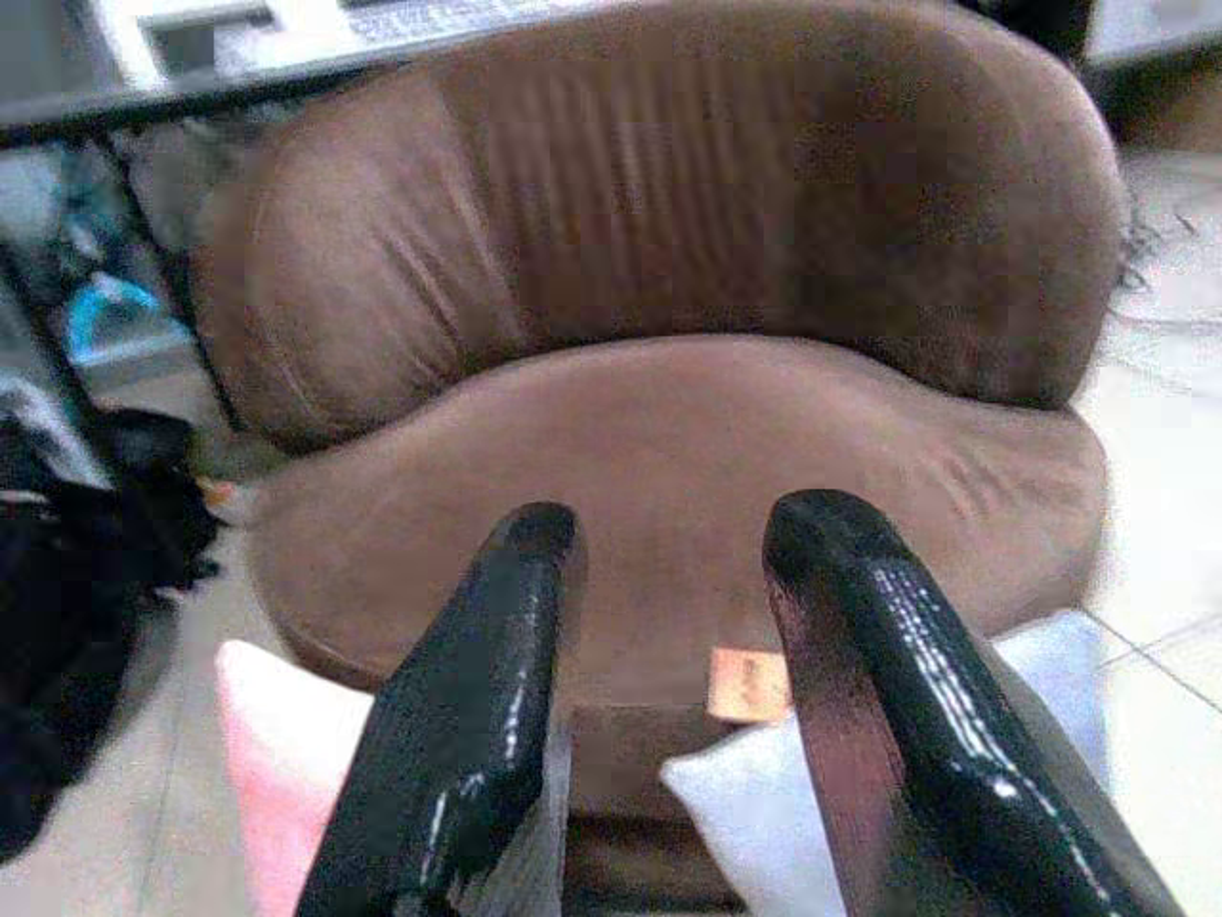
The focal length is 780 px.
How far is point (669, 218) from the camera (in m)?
0.862
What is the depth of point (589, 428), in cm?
69.1
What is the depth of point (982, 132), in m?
0.655
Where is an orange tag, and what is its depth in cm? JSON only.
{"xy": [749, 682], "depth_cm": 49.5}
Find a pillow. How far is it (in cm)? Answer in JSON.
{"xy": [291, 725], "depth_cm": 51.9}
